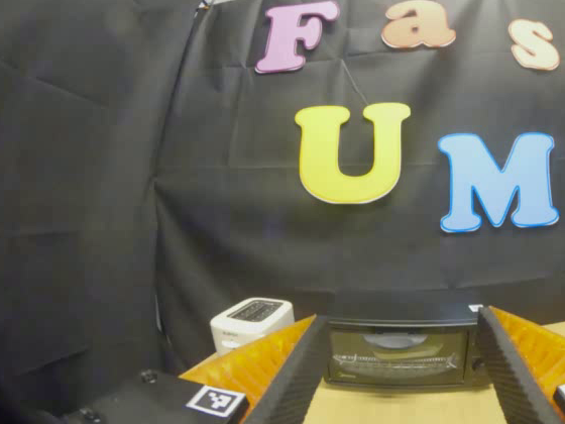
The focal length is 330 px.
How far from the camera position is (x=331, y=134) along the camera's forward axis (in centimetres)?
97.1

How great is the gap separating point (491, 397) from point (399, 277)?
19.93 inches

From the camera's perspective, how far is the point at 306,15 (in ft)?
3.612

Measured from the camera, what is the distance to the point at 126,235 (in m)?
0.956

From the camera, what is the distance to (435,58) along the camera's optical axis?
0.889 meters

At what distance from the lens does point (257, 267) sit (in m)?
1.046

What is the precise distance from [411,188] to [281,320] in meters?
0.563

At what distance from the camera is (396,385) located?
0.578m

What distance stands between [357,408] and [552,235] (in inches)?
31.65

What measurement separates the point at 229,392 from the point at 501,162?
1.015 metres

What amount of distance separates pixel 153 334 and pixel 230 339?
491 millimetres

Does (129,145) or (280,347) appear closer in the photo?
(280,347)

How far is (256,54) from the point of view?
3.694 feet

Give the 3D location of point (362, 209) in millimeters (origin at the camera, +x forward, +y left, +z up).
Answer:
(943, -238, 7)

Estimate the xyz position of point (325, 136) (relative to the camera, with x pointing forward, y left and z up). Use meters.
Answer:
(0.977, -0.128, 0.265)

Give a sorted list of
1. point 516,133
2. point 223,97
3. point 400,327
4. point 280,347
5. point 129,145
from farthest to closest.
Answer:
1. point 223,97
2. point 129,145
3. point 516,133
4. point 400,327
5. point 280,347

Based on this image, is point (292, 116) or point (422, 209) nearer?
point (422, 209)

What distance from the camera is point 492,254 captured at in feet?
2.632

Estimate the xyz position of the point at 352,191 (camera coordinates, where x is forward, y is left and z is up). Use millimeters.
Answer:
(939, -207, 69)

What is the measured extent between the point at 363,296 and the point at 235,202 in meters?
0.543

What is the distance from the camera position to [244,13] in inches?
45.97

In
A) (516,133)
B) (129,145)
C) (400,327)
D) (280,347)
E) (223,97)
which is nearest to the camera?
(280,347)

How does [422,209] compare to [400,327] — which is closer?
[400,327]
